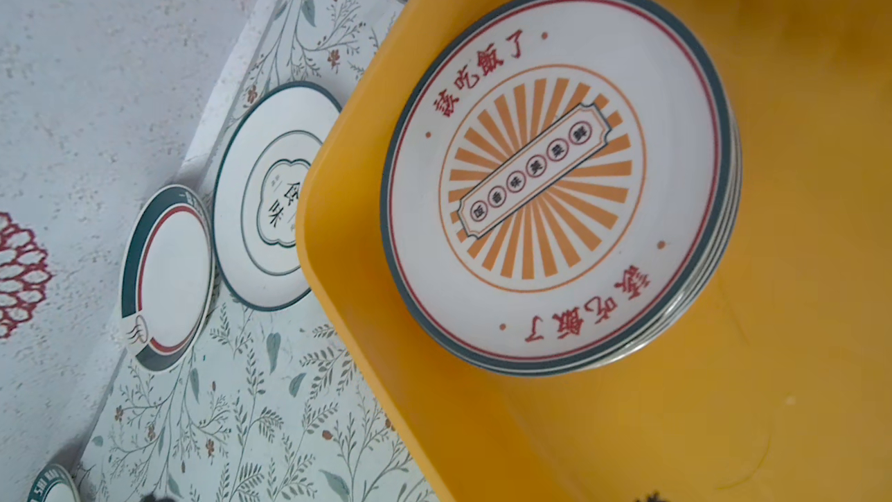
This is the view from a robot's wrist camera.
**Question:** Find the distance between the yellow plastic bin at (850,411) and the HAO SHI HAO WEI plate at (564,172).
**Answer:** 14.7 centimetres

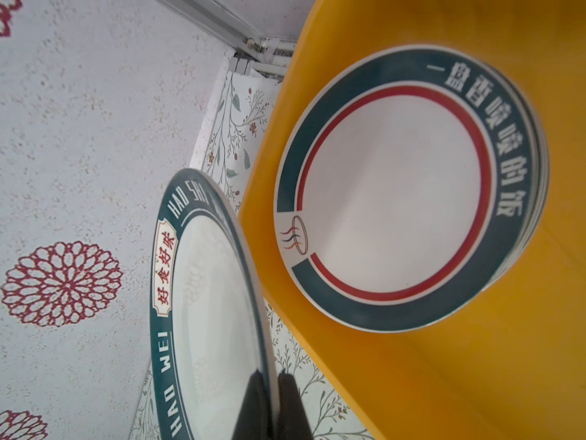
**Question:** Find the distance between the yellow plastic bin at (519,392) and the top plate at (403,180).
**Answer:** 14.2 centimetres

